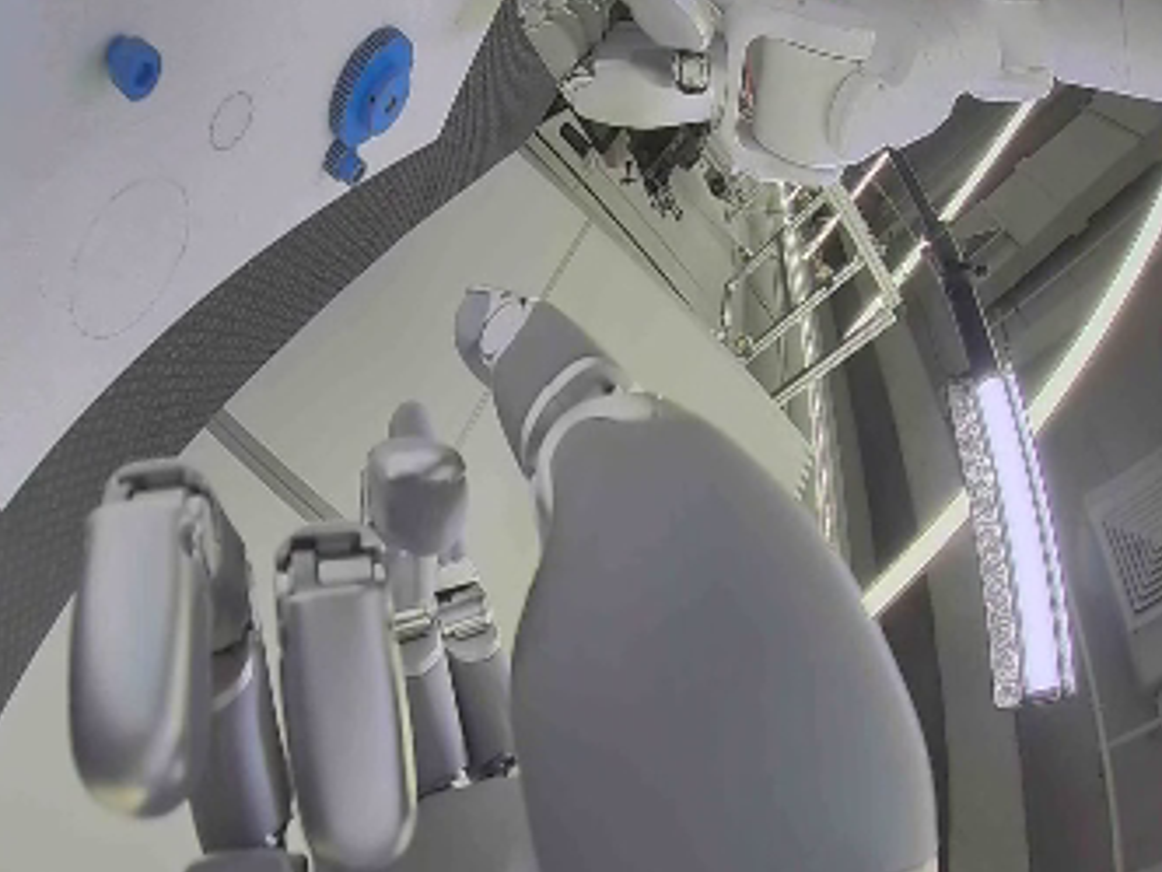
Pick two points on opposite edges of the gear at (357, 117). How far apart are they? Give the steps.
Actual span ~ 8.1 cm
Edges: (330, 173), (401, 32)
Span in the image = sqrt((401 - 330)**2 + (173 - 32)**2) = 158 px
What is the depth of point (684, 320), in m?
1.322
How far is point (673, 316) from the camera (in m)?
1.333
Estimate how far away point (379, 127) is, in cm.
24.5
